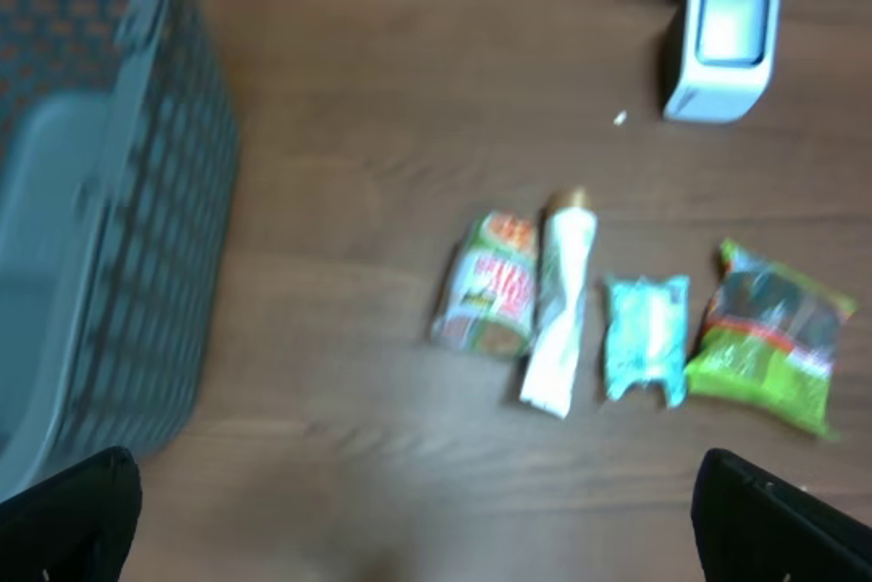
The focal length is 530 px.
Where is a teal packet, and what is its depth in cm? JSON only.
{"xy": [645, 346], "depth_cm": 48.4}
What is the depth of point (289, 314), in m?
0.521
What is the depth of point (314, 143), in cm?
57.3
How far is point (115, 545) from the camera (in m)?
0.088
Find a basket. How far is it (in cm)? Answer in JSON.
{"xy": [63, 131], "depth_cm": 54.0}
